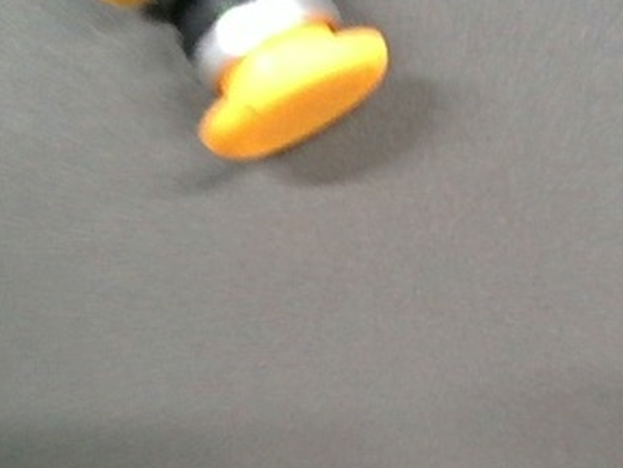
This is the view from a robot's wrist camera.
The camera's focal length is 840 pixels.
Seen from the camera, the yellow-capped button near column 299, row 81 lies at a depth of 0.144 m.
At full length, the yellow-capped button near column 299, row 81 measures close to 0.037 m.
